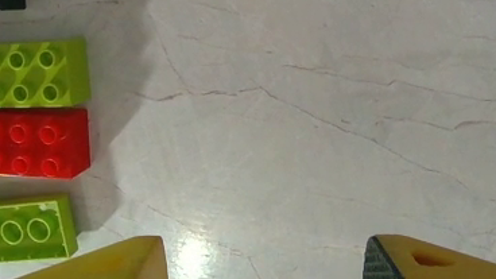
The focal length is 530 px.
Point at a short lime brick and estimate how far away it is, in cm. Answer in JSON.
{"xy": [35, 228], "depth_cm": 27.5}
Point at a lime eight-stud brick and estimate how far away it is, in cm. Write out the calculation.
Location: (43, 73)
Edge pixels: (18, 43), (22, 106)
Size in the image = sqrt((22 - 18)^2 + (106 - 43)^2) = 63 px
Physical size ≈ 3.0 cm
Depth = focal length * physical size / size in the image = 530 * 3.0 / 63 = 25.2 cm
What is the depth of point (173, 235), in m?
0.27
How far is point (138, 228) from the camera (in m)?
0.28
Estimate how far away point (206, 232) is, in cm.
26.8
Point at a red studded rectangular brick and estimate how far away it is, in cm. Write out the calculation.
Location: (28, 143)
Edge pixels: (21, 109), (21, 175)
Size in the image = 175 - 109 = 66 px
Physical size ≈ 3.2 cm
Depth = focal length * physical size / size in the image = 530 * 3.2 / 66 = 25.7 cm
